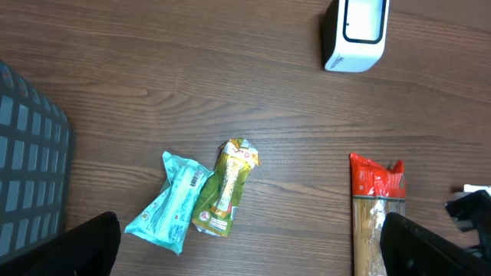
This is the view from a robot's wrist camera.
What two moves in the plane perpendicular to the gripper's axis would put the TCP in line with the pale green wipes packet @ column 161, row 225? left: 11.5 centimeters and down: 18.0 centimeters
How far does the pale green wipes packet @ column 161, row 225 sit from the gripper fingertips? 27.8 centimeters
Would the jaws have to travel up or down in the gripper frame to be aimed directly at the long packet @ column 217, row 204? down
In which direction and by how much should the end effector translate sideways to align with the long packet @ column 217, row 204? left: 4.1 centimeters
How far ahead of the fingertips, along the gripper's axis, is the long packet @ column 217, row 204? 20.1 centimeters
